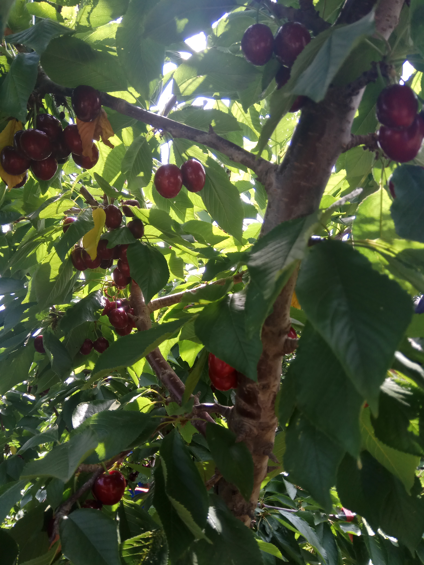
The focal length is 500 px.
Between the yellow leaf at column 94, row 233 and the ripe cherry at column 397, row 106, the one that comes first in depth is the ripe cherry.
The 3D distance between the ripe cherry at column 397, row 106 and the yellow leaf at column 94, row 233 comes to 26 cm.
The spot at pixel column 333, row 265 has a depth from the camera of 20 cm.
